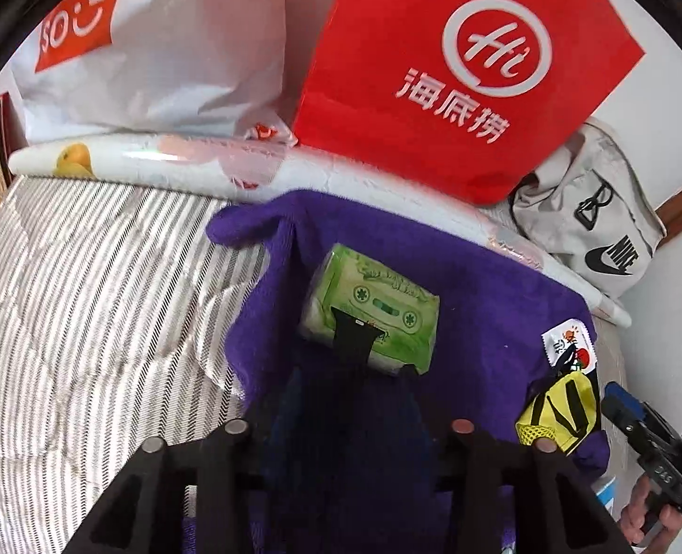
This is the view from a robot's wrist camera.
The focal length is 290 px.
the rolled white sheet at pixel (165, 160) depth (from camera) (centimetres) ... 14.7
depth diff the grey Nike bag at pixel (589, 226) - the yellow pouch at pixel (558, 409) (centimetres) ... 6.2
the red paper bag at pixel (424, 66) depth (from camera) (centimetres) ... 16.0
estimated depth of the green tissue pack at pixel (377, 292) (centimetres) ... 15.6
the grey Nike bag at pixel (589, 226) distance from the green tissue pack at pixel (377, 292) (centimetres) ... 28.5
